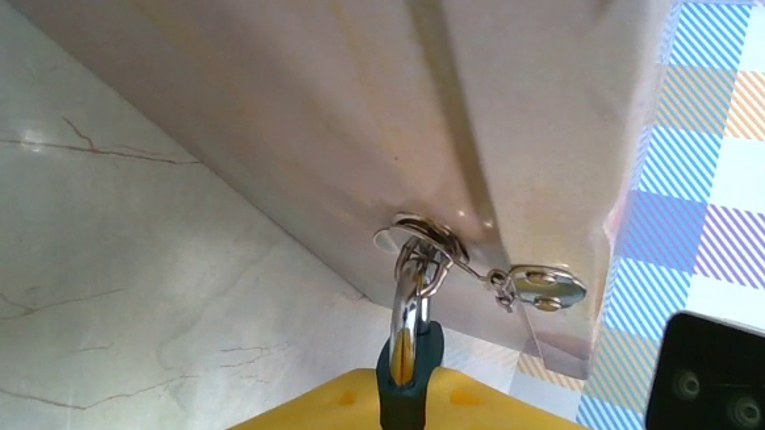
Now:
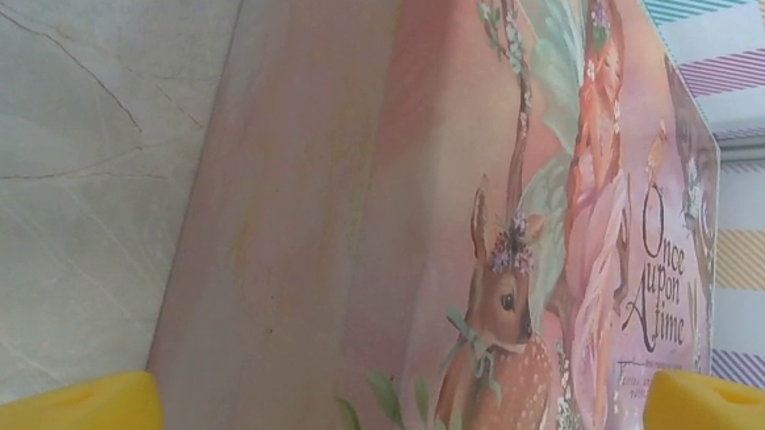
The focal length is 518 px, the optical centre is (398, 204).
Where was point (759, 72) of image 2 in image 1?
out of view
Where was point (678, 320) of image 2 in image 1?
out of view
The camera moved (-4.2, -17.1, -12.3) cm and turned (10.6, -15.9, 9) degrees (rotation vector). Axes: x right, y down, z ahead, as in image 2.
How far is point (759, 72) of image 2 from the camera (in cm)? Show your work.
In image 1: out of view, so can't triangulate
Depth by eye ≈ 58.9 cm
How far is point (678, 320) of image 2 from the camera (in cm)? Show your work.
In image 1: out of view, so can't triangulate
Depth by eye ≈ 20.2 cm
